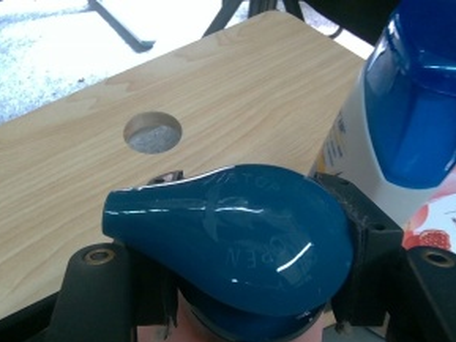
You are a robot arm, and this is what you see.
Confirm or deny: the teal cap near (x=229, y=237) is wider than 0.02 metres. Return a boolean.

true

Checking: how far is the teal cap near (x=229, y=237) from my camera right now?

about 7.2 centimetres

